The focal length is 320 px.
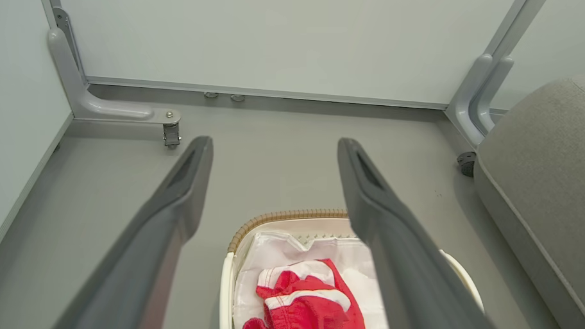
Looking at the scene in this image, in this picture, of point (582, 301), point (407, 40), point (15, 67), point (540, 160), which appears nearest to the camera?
point (15, 67)

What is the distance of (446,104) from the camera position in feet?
2.851

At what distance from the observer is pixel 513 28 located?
0.727 m

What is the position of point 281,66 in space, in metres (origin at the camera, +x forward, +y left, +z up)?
(0.709, 0.023, 0.228)

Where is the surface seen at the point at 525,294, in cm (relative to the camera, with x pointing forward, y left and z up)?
(61.1, -42.1, -23.5)

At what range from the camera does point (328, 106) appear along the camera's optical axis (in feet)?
2.918

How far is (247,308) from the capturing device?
1.421 ft

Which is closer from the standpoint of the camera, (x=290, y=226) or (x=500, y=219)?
(x=290, y=226)

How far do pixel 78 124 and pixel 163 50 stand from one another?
0.259 metres

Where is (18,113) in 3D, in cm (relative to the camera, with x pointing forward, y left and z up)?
(41.1, 39.9, 7.2)

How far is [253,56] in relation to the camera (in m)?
0.679

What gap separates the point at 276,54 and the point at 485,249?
0.588m

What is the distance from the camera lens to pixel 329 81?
0.759 meters

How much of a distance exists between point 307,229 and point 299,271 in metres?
0.058

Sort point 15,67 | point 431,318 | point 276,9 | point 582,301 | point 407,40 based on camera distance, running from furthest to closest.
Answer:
point 407,40
point 276,9
point 582,301
point 15,67
point 431,318

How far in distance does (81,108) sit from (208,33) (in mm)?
294

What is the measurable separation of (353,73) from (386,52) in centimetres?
8.8

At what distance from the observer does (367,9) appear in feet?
2.097

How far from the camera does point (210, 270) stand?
52.1 cm

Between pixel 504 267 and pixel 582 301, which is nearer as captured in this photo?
pixel 582 301

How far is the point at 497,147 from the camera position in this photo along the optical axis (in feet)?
2.045

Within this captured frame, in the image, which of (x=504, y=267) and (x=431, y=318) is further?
(x=504, y=267)

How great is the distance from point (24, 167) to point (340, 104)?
29.35 inches
